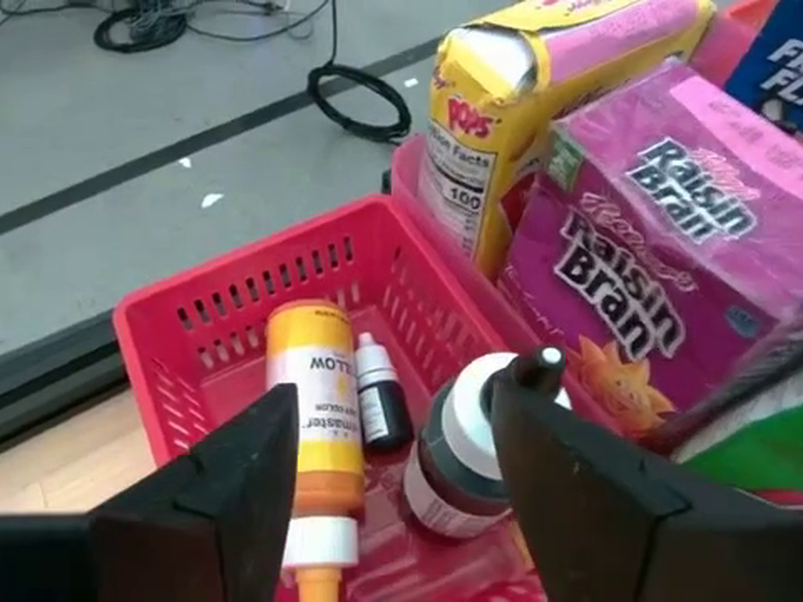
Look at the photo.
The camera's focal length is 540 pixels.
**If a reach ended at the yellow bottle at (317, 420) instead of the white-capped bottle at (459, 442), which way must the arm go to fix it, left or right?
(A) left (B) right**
(B)

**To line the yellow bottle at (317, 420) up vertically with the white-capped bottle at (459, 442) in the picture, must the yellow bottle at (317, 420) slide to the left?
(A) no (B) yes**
(A)

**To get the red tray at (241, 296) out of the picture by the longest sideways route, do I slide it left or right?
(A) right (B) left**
(A)

